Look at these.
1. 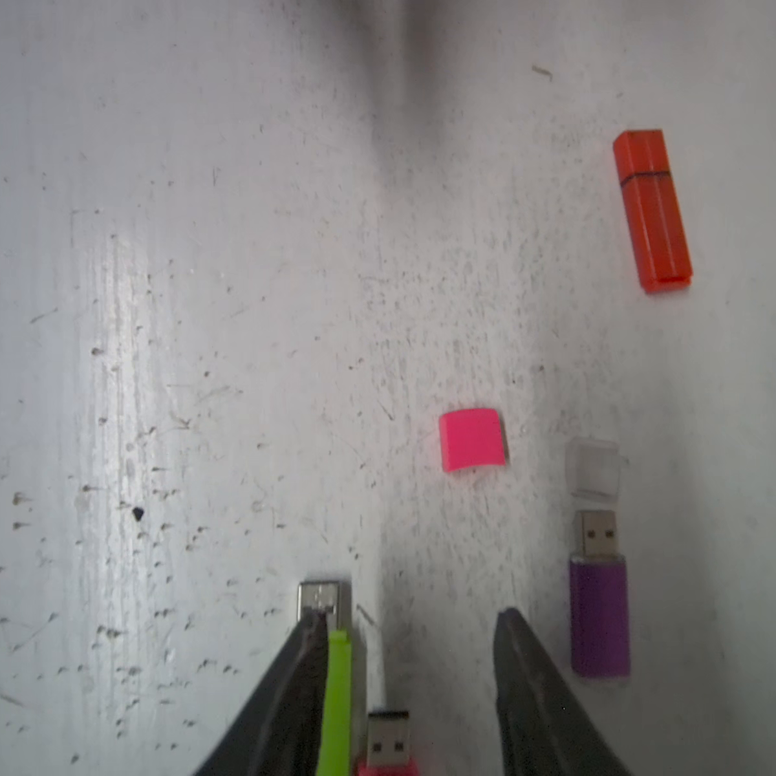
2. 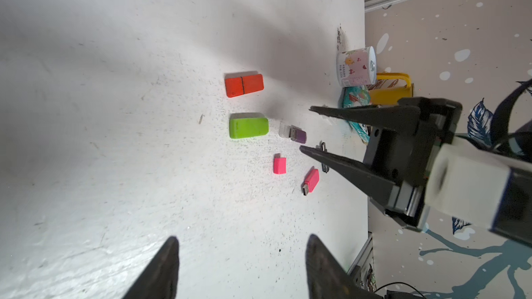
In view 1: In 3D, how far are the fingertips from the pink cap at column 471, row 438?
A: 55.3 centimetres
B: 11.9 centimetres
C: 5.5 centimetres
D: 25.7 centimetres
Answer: C
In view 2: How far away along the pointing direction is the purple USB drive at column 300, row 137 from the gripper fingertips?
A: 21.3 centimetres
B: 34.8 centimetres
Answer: A
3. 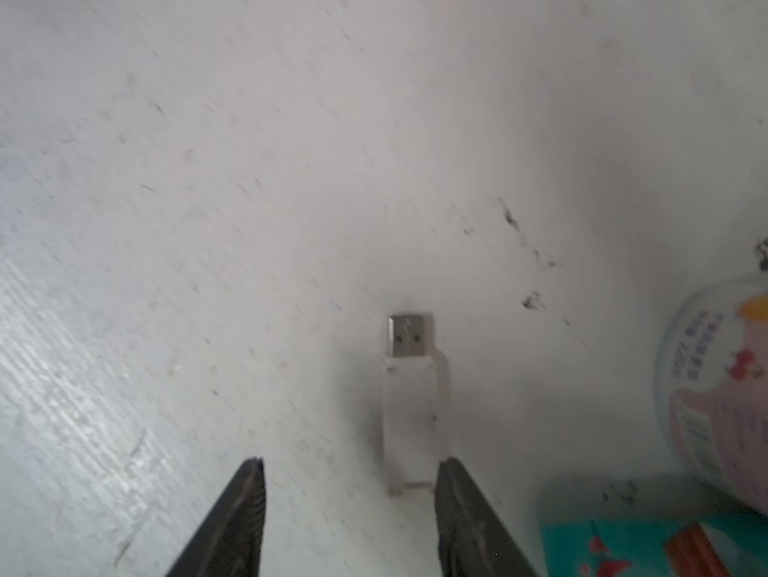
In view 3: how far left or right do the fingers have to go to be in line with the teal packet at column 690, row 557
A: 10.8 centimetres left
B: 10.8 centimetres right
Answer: B
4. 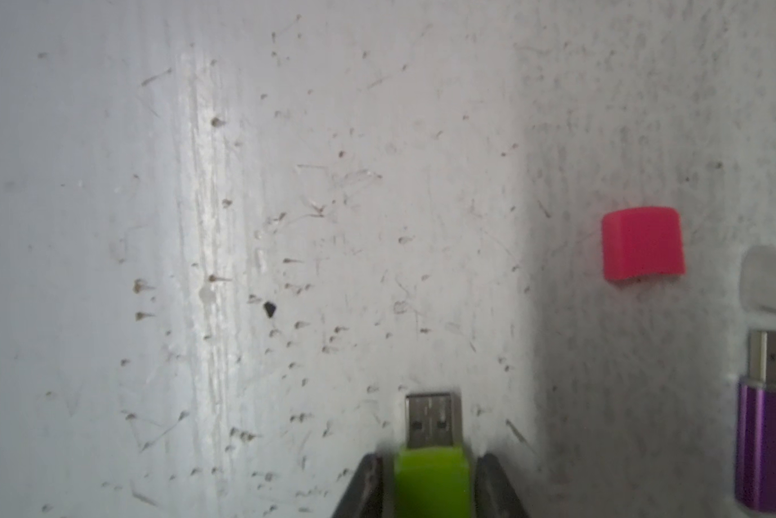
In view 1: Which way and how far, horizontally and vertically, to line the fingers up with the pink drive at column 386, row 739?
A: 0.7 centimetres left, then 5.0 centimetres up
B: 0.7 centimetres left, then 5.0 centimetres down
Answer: B
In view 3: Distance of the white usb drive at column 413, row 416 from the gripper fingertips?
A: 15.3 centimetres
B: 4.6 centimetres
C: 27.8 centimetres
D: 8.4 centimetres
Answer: B
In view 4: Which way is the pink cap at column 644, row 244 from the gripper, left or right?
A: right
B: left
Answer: A
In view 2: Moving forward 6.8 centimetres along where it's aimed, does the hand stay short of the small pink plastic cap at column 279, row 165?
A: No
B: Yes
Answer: B
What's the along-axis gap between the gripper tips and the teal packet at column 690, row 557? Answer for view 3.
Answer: 1.5 centimetres
